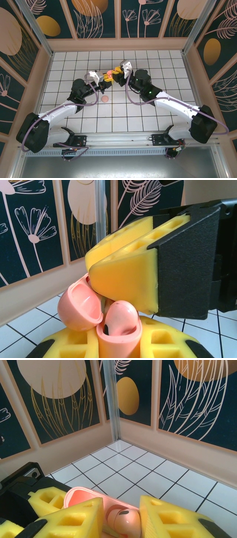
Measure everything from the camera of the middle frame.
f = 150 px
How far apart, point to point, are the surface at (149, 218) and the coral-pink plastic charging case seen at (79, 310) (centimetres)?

8.7 centimetres

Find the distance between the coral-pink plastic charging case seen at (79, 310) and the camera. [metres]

0.060 metres

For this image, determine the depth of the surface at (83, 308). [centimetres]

6.4 centimetres

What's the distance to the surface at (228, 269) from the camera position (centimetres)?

8.5 centimetres

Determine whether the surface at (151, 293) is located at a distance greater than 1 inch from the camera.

Yes

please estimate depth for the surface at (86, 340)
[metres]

0.067 metres

